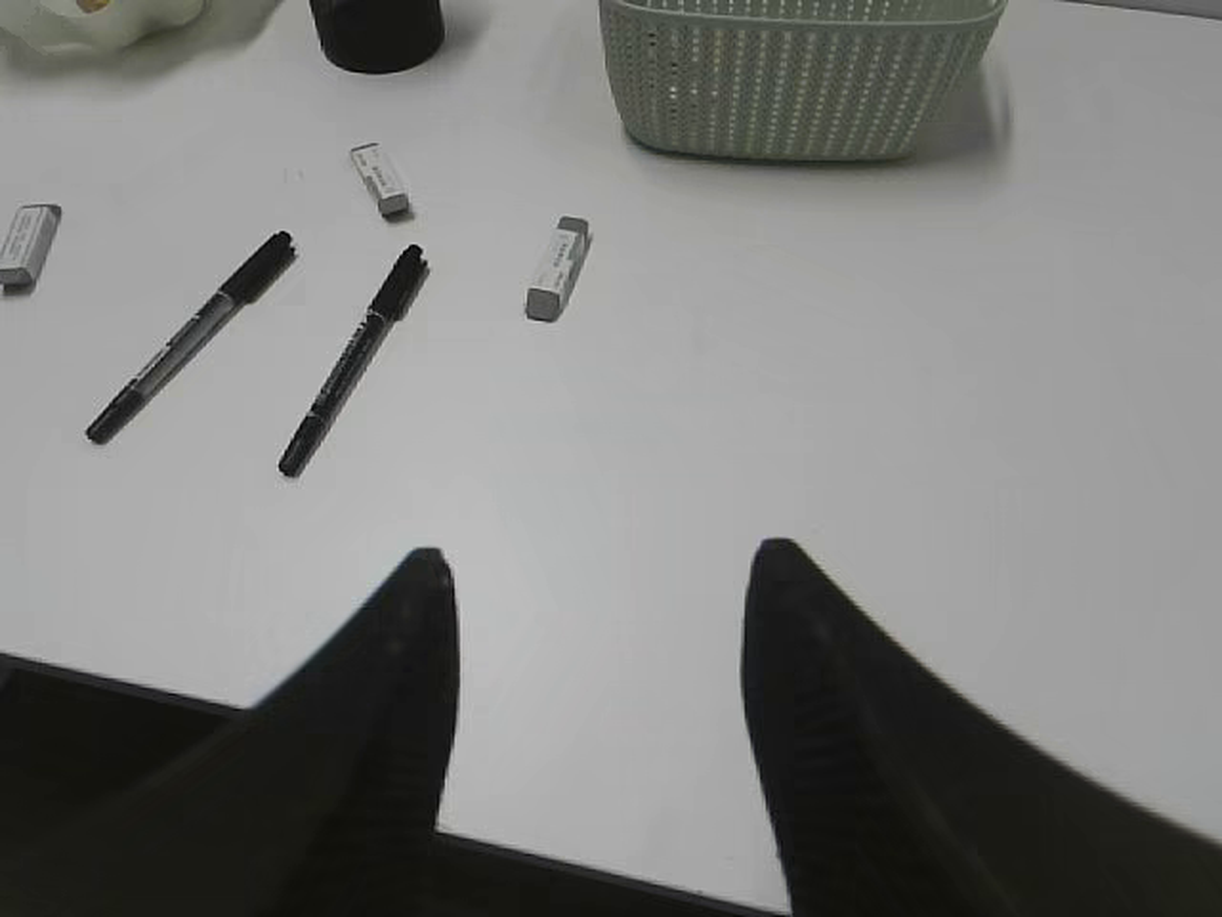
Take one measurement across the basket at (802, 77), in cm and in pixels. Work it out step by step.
Real size ≈ 17.9 cm
Edges: (610, 81), (959, 81)
Size in the image = 959 - 610 = 349 px
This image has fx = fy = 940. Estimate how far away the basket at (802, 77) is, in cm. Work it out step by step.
Depth = focal length · real size / size in the image = 940 · 17.9 / 349 = 48.2 cm
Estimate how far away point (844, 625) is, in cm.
9.6
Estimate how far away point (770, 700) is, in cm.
10.7
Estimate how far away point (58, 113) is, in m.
0.548
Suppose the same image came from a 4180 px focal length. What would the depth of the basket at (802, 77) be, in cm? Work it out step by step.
Depth = focal length · real size / size in the image = 4180 · 17.9 / 349 = 214.4 cm
